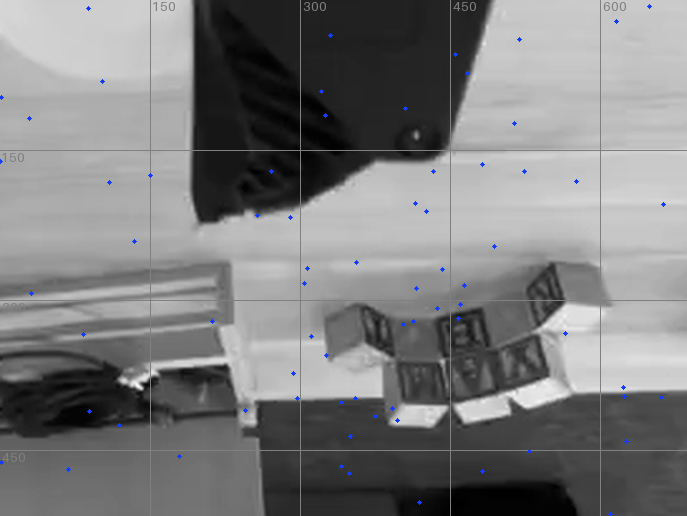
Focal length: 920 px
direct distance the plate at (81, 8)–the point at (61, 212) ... 142 millimetres.
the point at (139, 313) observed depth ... 530 millimetres.
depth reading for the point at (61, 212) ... 467 millimetres.
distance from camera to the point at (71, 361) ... 514 millimetres.
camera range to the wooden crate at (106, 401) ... 545 millimetres.
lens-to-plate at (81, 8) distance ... 355 millimetres.
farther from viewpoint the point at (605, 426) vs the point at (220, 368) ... The point at (605, 426).
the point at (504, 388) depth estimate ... 558 millimetres.
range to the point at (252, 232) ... 501 millimetres.
